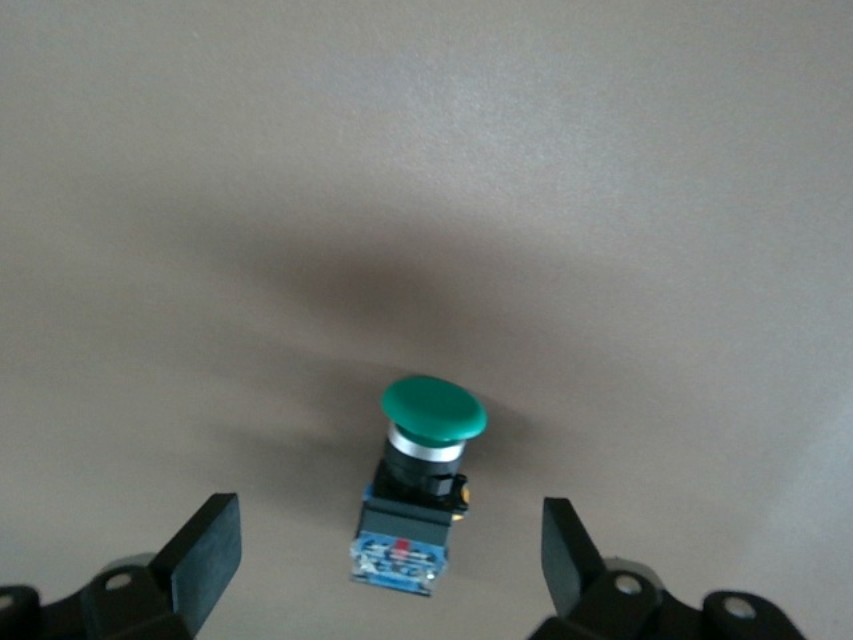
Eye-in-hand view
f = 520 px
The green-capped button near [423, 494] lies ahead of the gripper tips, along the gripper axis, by 2.4cm.
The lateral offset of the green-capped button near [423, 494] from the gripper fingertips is 0.9cm right.
